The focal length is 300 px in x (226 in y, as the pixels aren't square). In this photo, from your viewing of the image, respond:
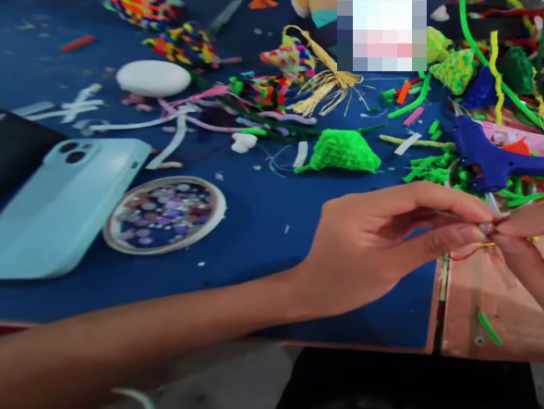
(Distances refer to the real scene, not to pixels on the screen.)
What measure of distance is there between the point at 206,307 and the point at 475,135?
0.245 m

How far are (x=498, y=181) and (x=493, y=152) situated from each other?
0.036 metres

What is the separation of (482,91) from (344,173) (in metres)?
0.182

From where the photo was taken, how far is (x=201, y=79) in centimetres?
39.8

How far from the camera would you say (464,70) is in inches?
9.58

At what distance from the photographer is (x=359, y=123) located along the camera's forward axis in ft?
0.981

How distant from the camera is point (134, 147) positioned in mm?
362

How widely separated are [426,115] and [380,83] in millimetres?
83

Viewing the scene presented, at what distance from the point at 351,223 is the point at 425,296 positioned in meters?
0.131

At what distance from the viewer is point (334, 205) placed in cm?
14.0

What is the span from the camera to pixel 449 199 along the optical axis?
0.376 ft

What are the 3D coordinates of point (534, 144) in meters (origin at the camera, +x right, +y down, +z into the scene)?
(0.236, -0.078, 0.215)

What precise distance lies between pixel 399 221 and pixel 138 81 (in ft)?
1.169

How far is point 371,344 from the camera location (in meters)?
0.216

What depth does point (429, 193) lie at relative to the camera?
11.9 centimetres

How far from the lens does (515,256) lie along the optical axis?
100mm

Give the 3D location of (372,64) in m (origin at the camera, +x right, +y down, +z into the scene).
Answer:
(0.109, -0.242, 0.366)

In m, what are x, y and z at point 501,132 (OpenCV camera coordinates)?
(0.205, -0.094, 0.230)
